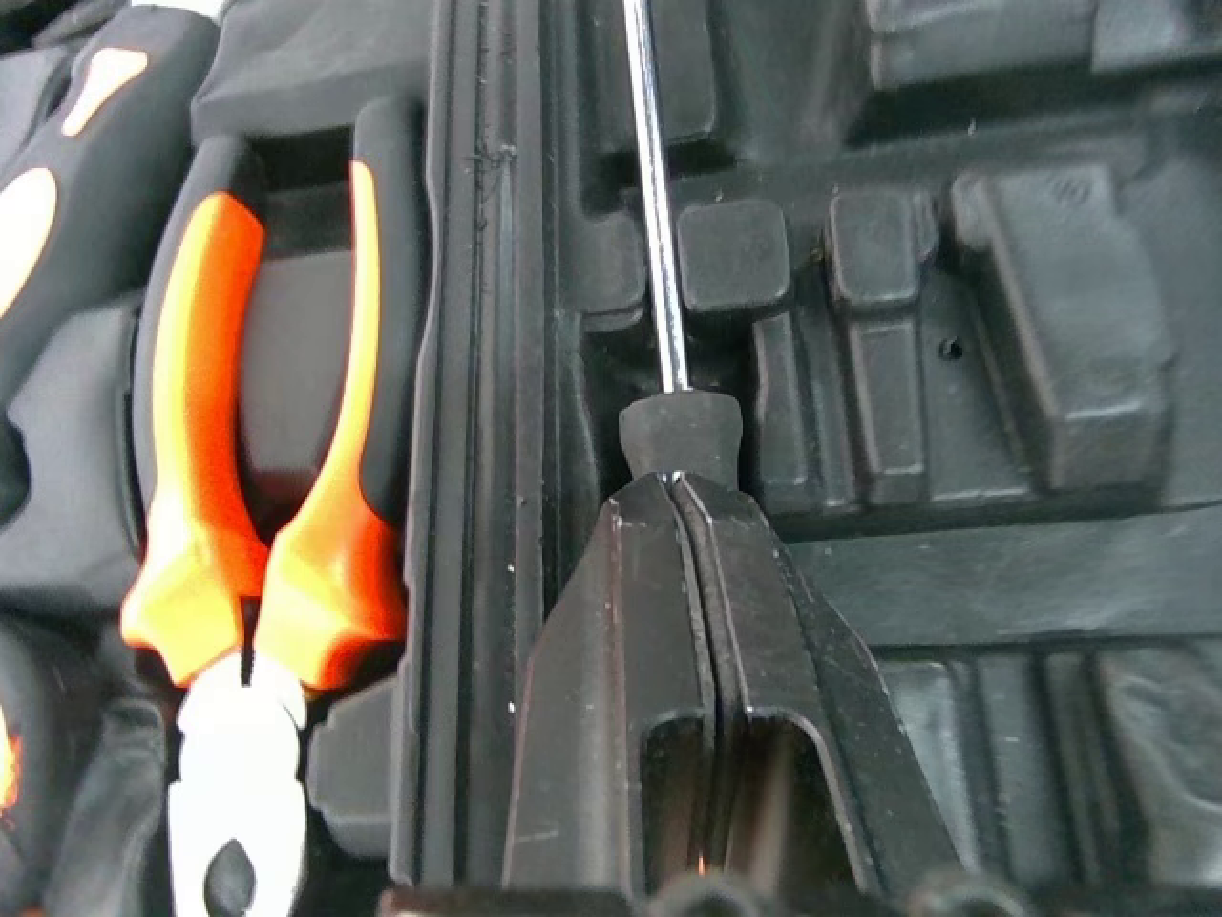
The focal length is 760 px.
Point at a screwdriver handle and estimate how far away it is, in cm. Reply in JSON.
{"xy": [333, 591], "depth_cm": 10.9}
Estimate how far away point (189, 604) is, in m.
0.11
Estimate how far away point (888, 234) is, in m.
0.11
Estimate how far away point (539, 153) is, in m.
0.12
